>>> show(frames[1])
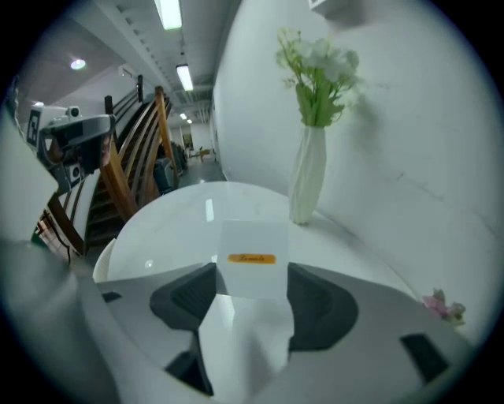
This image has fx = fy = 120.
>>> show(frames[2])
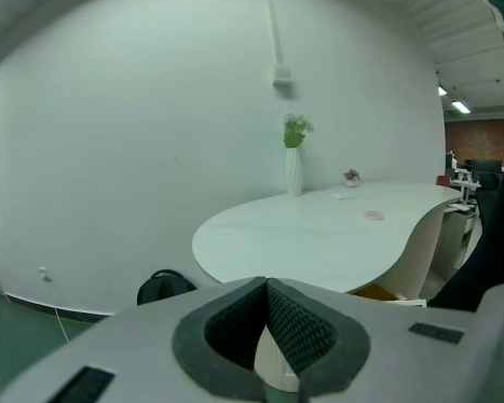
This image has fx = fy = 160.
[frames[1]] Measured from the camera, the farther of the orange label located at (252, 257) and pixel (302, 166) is pixel (302, 166).
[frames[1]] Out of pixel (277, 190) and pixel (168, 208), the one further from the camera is pixel (277, 190).
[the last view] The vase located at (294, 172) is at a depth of 0.668 metres.
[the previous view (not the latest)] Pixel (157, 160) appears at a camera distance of 1.925 metres.
